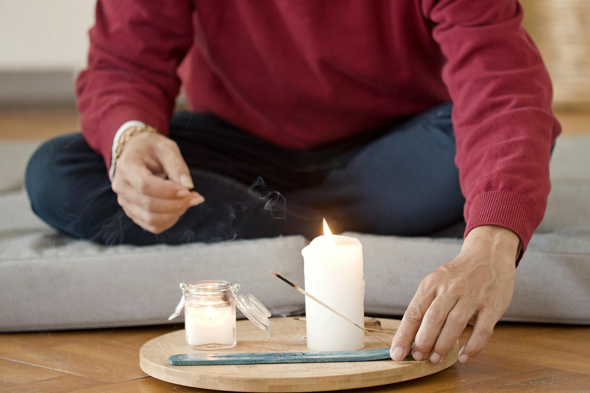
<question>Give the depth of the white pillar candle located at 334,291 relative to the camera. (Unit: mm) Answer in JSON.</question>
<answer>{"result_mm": 882}</answer>
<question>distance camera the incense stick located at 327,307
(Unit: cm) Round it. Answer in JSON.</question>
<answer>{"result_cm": 88}</answer>
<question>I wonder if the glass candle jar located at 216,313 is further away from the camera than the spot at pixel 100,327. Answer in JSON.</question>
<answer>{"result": false}</answer>
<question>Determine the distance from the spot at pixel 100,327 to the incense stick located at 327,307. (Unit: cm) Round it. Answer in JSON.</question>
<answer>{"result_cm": 43}</answer>
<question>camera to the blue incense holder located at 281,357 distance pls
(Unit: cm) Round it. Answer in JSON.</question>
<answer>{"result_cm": 87}</answer>
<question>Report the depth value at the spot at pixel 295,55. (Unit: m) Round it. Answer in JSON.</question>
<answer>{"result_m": 1.35}</answer>
